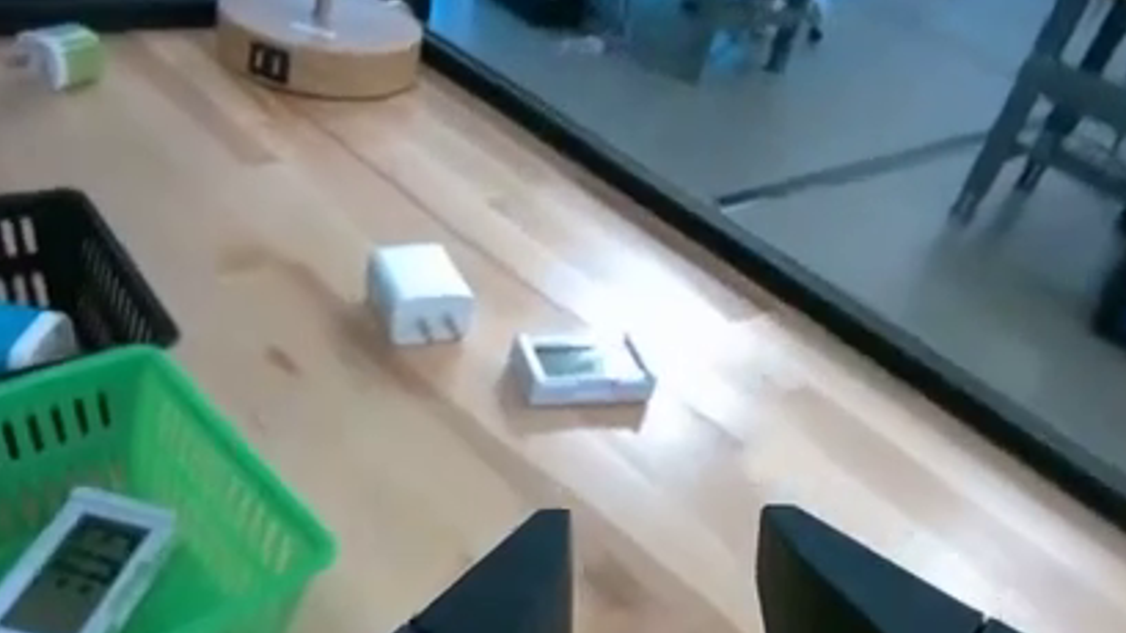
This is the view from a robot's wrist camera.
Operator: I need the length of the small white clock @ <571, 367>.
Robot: 6.3 cm
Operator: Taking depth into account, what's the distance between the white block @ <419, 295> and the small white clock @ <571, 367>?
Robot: 7.5 cm
